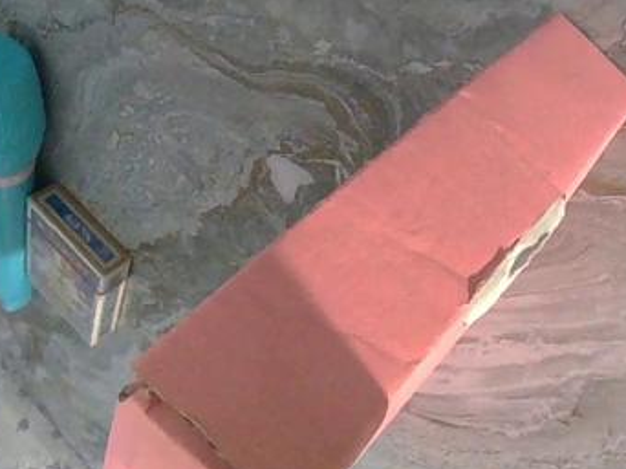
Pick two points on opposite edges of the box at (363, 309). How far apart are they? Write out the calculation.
Actual size ≈ 2.9 cm
Edge pixels: (283, 237), (430, 369)
Size in pixels = √((430 - 283)² + (369 - 237)²) = 198 px
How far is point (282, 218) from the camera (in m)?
0.274
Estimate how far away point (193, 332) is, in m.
0.094
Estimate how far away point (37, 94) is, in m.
0.316
